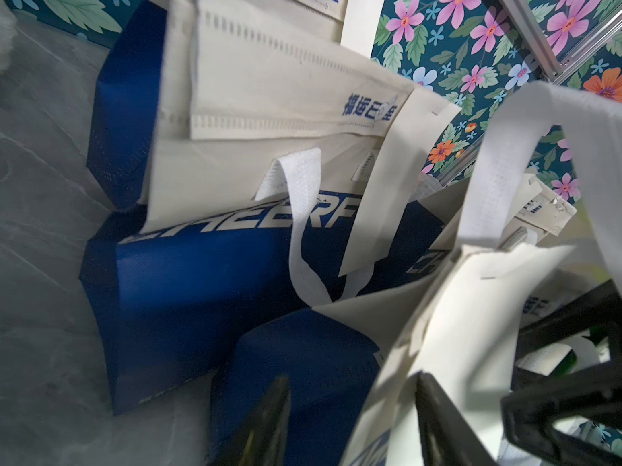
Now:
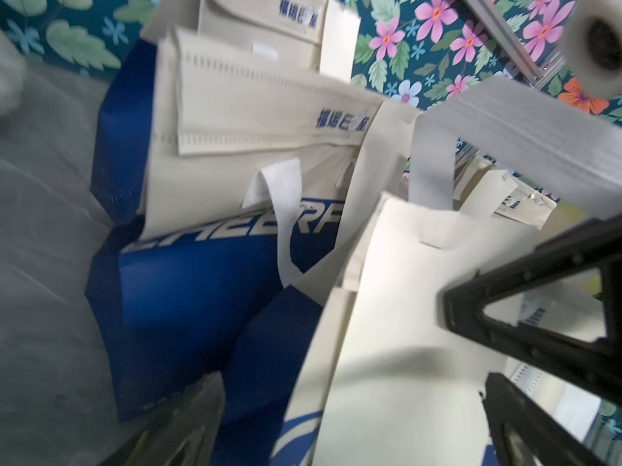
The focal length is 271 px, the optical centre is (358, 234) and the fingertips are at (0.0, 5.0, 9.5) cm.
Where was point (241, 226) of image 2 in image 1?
[250, 218]
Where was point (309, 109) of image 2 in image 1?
[337, 92]
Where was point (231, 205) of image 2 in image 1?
[243, 197]
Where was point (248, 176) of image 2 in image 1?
[265, 166]
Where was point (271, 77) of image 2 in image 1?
[301, 51]
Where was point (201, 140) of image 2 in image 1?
[217, 123]
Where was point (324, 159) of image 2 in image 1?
[345, 149]
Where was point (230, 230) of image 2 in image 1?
[238, 222]
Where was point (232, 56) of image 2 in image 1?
[259, 20]
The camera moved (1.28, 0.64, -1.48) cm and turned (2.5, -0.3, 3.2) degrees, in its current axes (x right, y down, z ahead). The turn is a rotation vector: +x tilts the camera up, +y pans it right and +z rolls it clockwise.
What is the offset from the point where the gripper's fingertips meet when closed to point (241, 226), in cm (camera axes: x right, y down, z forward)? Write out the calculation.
Match in image 1: (250, 218)
Lens distortion: small
Corrected for the turn = (250, 218) rotated by (-2.5, 0.3, -3.2) degrees = (251, 236)
Parallax in x = 251 - 241 = 10 px
Pixels from centre = 251 - 358 = -107 px
Depth = (focal length * move right - pixels from centre * move ahead) / parallax = (271 * 1.28 - (-107) * (-1.48)) / 10 = (346.88 - 158.36) / 10 = 188.52 / 10 = 18.9 cm
Right of the camera = (x - centre x) * depth / focal length = (241 - 358) * 18.9 / 271 = -8.2 cm
Down from the camera = (y - centre y) * depth / focal length = (226 - 234) * 18.9 / 271 = -0.6 cm
From the fingertips = (right, down, depth) - fingertips = (-8.2, -0.6, 18.9) - (0.0, 5.0, 9.5) = (-8.2, -5.6, 9.4) cm
Between the fingers? no
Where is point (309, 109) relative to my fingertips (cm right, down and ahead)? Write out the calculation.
Match in image 1: (337, 92)
Lens distortion: small
Corrected for the turn = (337, 92) rotated by (-2.5, 0.3, -3.2) degrees = (331, 108)
Parallax in x = 331 - 309 = 22 px
Pixels from centre = 331 - 358 = -27 px
Depth = (focal length * move right - pixels from centre * move ahead) / parallax = (271 * 1.28 - (-27) * (-1.48)) / 22 = (346.88 - 39.96) / 22 = 306.92 / 22 = 14.0 cm
Right of the camera ≈ -2.5 cm
Down from the camera ≈ -6.1 cm
From the fingertips = (right, down, depth) - fingertips = (-2.5, -6.1, 14.0) - (0.0, 5.0, 9.5) = (-2.5, -11.1, 4.5) cm
Between the fingers? no
